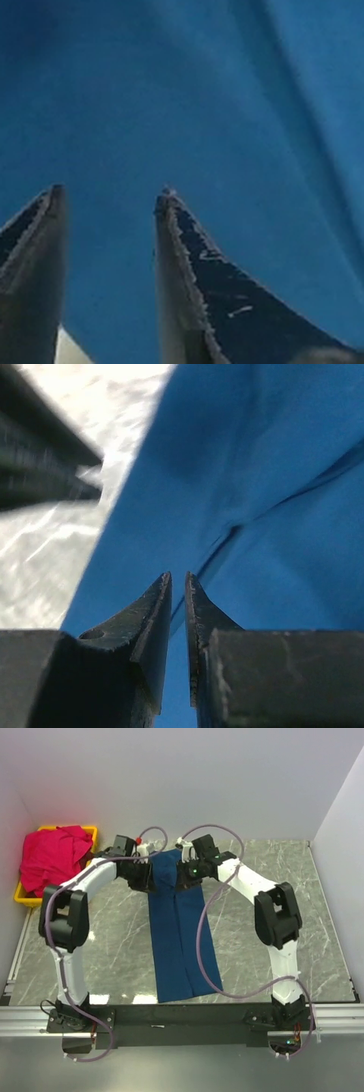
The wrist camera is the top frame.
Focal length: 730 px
In camera coordinates, point (280, 241) has a depth of 10.3 inches.
The z-distance from the camera to point (73, 37) is 7.6 inches.
Of point (180, 58) and point (363, 215), the camera is closer to point (180, 58).
Measured from the camera, point (349, 6) is 9.5 inches away.
The distance between the lens and point (178, 245) is 4.5 inches.
The depth of point (192, 88) is 8.5 inches.
